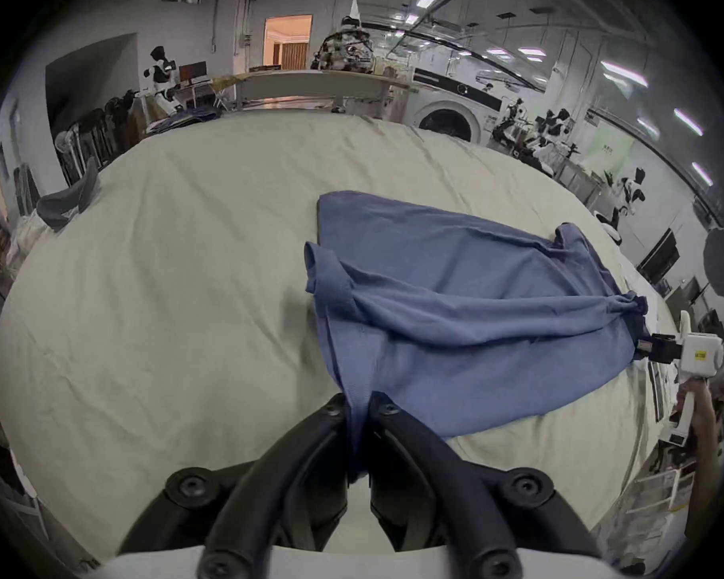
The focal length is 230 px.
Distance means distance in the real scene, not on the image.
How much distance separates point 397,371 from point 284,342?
0.085m

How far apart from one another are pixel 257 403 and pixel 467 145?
3.010 ft

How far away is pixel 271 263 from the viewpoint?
200 millimetres

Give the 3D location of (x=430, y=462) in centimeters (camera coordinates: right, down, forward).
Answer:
(2.5, 6.0, 6.2)

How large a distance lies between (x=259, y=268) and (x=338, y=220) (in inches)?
4.07

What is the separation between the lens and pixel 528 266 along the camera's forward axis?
25.7 cm

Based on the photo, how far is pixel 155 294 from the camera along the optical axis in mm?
154

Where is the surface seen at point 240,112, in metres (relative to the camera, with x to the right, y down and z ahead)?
(-0.429, -0.639, 0.574)

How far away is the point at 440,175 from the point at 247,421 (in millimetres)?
476

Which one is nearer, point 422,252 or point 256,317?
point 256,317

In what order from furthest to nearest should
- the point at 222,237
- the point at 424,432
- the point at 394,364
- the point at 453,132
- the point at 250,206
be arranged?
1. the point at 453,132
2. the point at 250,206
3. the point at 222,237
4. the point at 394,364
5. the point at 424,432

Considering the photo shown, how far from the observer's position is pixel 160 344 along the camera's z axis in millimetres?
133

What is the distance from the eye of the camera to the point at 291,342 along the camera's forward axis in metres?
0.163

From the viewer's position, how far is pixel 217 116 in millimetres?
517

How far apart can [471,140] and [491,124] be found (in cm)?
18.0

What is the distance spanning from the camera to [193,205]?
22.8 cm

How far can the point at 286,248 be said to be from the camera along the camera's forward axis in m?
0.214

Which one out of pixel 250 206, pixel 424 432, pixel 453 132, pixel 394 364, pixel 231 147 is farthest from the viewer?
pixel 453 132

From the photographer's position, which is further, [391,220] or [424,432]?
[391,220]

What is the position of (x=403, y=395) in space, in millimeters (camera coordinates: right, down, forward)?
(28, 72, 142)

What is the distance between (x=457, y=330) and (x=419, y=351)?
0.112 feet

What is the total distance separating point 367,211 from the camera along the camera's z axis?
26.1cm

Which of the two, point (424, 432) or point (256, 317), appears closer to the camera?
point (424, 432)
